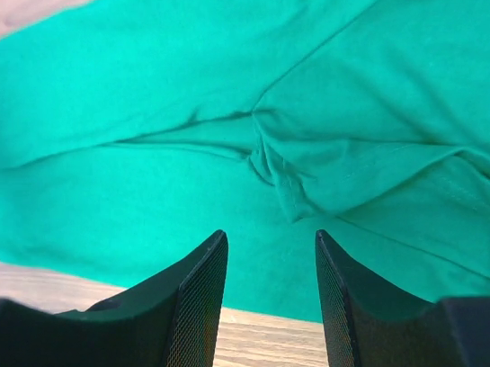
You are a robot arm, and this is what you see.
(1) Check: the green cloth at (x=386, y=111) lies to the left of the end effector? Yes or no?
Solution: No
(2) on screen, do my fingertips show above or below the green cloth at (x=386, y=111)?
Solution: Below
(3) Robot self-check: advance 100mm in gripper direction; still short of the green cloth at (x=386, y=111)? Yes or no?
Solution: No
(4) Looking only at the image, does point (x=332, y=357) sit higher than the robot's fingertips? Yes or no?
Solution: No
